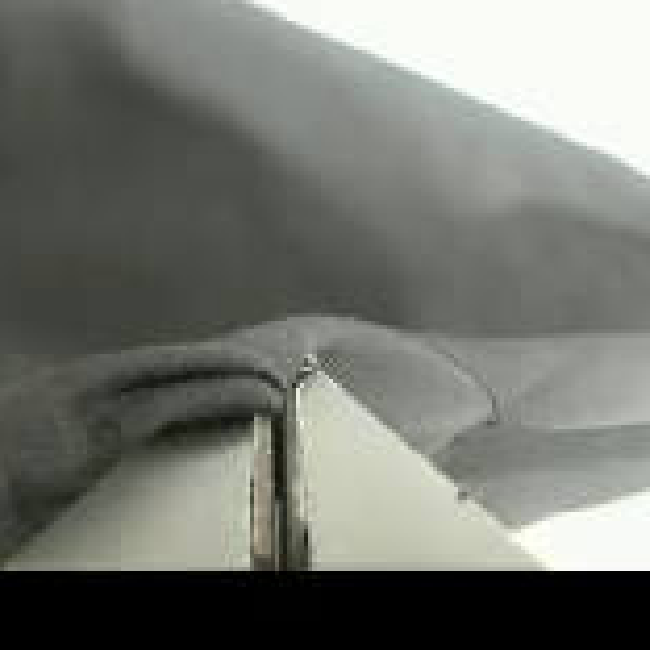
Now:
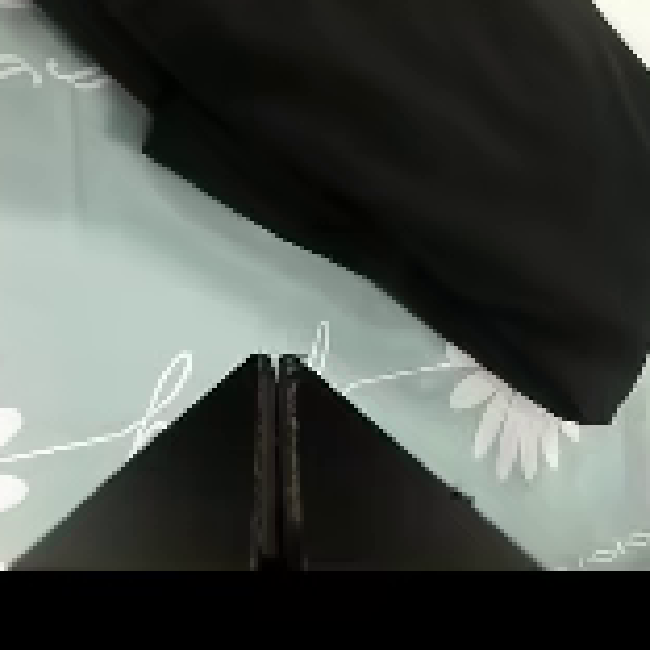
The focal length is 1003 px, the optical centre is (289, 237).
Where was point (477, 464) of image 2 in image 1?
out of view
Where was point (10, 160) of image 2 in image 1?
out of view
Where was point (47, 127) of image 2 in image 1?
out of view
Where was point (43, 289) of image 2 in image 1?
out of view
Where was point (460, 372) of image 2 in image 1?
out of view
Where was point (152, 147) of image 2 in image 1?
out of view
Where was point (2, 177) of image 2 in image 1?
out of view
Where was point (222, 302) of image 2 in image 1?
out of view
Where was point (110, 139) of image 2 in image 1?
out of view
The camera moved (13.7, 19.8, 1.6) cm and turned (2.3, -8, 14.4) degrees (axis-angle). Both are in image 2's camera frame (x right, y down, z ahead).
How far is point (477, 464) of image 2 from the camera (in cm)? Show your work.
Match in image 1: out of view, so can't triangulate
Depth by eye ≈ 43.2 cm
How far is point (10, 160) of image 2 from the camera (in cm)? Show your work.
Match in image 1: out of view, so can't triangulate
Depth by eye ≈ 29.5 cm
